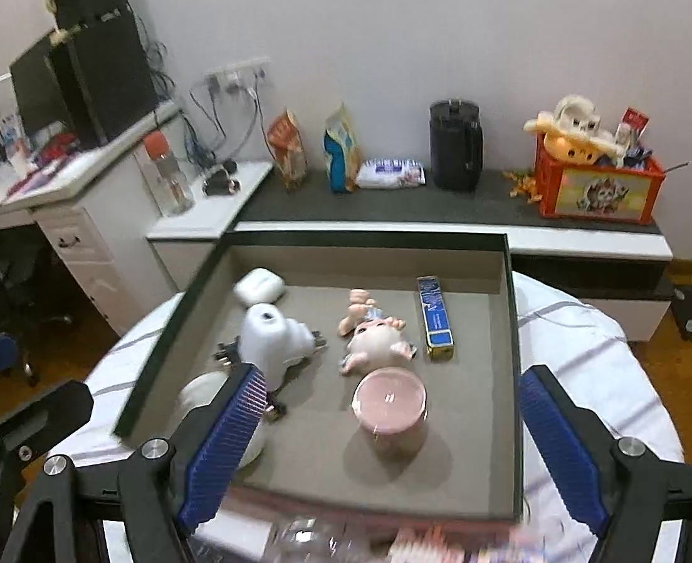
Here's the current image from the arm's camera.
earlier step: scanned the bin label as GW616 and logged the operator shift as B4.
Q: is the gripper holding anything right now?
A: no, the jaws are open and there's nothing gripped between them.
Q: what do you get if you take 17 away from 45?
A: 28.
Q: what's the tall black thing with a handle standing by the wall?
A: it looks like a black pitcher or jug with a lid.
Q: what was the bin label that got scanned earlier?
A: it was GW616.
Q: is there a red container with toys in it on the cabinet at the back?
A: yes, there's a red container full of toys on the right side of the cabinet.
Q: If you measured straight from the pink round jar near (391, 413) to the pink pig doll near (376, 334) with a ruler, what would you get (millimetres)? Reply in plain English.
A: Around 64 millimeters.
